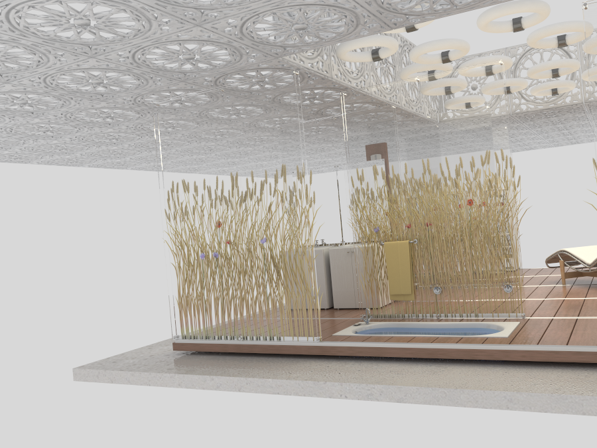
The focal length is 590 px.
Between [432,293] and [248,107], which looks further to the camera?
[432,293]

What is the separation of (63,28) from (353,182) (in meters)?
3.39

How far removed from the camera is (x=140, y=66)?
5.75 meters

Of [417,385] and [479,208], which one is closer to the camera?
[417,385]

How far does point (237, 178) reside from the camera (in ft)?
19.6

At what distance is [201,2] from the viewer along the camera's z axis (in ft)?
14.1

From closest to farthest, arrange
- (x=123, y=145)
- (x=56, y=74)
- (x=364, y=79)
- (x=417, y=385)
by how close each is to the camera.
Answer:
(x=417, y=385)
(x=56, y=74)
(x=364, y=79)
(x=123, y=145)

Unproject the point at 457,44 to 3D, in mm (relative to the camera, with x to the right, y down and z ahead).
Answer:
(1819, -2050, 6683)

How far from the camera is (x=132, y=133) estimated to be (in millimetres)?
9229

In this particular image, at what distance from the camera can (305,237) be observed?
5600 millimetres

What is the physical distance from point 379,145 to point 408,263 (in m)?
1.34

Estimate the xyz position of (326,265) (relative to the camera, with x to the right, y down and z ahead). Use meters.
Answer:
(0.36, 0.55, 7.73)

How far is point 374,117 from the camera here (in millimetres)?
6541

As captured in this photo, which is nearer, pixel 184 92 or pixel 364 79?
pixel 184 92

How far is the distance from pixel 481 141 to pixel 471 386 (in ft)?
8.91

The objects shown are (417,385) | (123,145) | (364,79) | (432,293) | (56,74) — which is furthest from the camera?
(123,145)

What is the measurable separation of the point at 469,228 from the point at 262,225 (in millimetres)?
2152

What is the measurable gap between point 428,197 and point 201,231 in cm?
244

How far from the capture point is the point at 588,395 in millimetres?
3833

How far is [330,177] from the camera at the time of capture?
820 centimetres

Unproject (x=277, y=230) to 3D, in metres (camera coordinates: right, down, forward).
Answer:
(-0.20, 0.06, 5.75)

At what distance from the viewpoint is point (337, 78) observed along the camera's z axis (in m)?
7.04

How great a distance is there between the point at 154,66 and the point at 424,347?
370cm
